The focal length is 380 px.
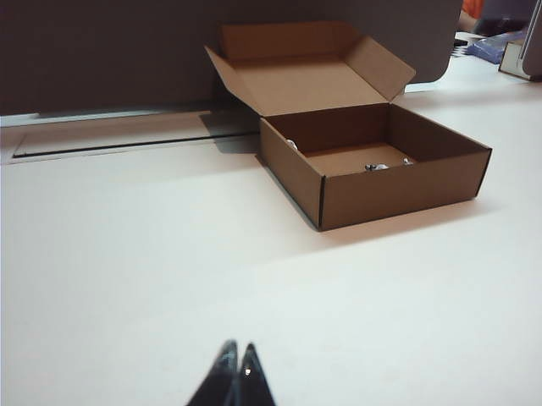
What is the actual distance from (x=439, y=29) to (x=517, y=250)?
0.56 m

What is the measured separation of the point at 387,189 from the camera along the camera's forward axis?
0.39 m

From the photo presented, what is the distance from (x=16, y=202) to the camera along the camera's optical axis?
0.44 m

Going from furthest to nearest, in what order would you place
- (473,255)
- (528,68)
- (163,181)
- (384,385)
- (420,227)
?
(528,68) → (163,181) → (420,227) → (473,255) → (384,385)

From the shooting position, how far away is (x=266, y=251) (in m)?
0.36

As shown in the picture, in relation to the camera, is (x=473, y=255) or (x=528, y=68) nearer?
(x=473, y=255)

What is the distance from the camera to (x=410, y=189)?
0.40 m

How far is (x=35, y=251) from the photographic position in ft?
1.20

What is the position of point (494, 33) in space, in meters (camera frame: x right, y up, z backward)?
(0.730, 0.576, -1.299)

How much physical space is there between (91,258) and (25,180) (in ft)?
0.68

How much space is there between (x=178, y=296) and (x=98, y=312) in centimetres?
6.0

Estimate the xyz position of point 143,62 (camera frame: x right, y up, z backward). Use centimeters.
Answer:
(-22.6, 23.8, -64.7)

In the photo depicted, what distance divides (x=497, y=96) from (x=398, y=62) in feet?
1.10

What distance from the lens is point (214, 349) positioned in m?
0.27

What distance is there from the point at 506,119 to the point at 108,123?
2.261 feet

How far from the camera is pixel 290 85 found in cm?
59.5

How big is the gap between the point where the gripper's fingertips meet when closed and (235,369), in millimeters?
179

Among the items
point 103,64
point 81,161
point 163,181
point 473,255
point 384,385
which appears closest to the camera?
point 384,385

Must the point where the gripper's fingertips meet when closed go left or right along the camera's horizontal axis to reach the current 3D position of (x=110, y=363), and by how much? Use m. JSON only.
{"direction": "left", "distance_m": 0.104}

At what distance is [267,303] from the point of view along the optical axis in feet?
1.01

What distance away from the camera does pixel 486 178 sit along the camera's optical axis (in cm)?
49.7

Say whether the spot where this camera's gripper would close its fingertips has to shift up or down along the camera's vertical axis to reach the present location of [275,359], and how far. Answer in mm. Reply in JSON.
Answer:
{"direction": "down", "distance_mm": 68}

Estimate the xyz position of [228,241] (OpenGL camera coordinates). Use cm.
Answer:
(-4.9, -3.7, -37.6)

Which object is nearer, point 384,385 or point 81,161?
point 384,385

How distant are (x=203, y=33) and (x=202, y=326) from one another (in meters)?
0.53

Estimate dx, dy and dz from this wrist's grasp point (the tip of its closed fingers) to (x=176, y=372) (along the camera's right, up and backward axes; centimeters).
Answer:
(-5.8, -7.4, -16.1)

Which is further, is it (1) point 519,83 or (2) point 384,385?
(1) point 519,83
